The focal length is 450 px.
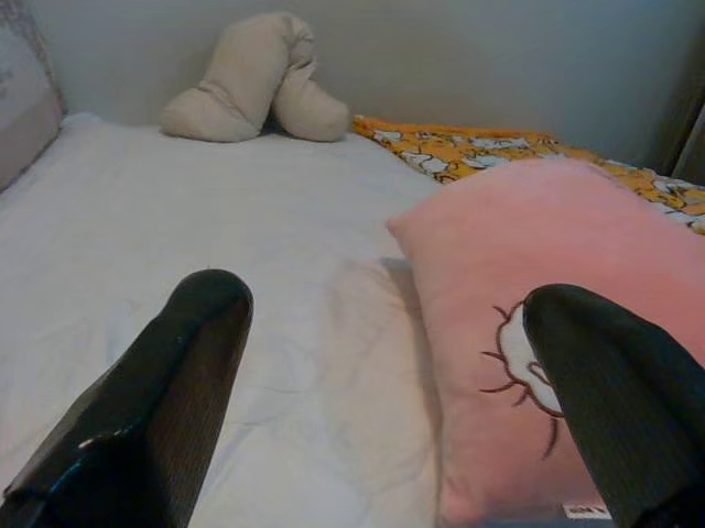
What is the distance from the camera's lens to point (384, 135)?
1.229 meters

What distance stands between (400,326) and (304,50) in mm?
876

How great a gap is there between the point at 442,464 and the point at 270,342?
0.604ft

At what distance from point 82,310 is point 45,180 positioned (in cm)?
39.5

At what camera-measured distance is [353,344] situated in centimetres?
43.3

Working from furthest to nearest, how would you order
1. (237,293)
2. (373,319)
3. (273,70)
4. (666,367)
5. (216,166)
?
(273,70), (216,166), (373,319), (237,293), (666,367)

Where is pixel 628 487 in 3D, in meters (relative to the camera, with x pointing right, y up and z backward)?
(0.043, -0.035, -0.071)

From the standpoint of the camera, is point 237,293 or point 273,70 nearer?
point 237,293

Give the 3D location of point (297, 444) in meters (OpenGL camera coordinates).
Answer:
(-0.042, -0.128, -0.322)

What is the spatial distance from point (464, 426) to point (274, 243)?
1.250ft

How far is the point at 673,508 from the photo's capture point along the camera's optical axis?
62 millimetres

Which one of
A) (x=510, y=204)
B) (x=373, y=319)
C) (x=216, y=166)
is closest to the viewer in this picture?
(x=510, y=204)

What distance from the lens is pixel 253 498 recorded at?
0.282 metres

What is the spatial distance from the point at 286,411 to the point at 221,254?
269mm

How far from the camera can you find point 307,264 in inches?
22.08

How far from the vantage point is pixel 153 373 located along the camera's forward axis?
64 mm

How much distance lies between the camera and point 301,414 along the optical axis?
347 mm

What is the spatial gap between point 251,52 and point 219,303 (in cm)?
109.8

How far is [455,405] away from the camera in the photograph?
310mm

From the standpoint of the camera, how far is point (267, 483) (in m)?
0.293

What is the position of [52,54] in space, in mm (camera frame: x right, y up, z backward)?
(-692, 485, -1008)

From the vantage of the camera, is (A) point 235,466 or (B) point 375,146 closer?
(A) point 235,466
